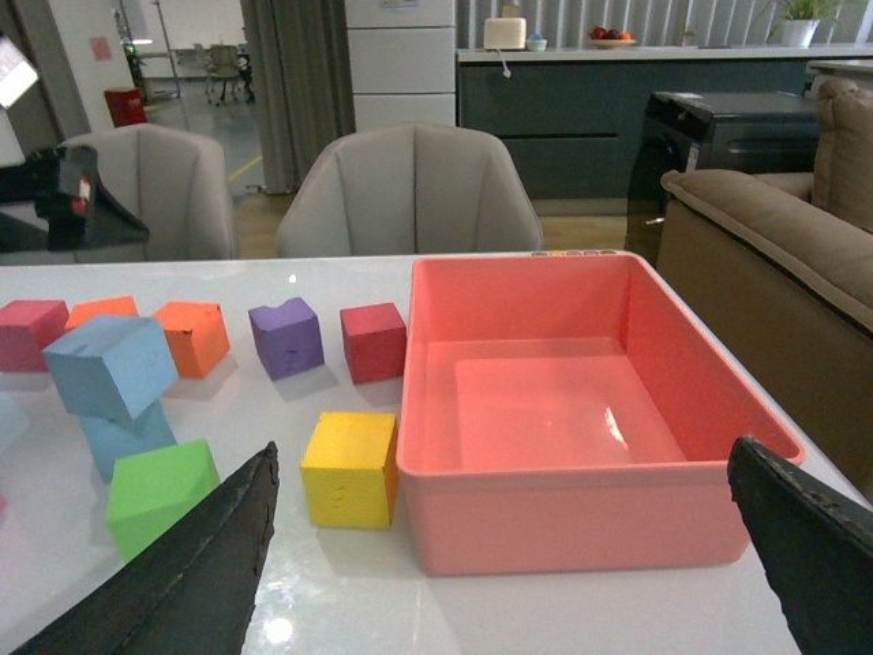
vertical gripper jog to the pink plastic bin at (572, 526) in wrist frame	down by 0.206m
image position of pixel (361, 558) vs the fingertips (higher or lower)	lower
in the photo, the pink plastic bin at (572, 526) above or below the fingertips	below
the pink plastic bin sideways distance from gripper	right by 0.077m
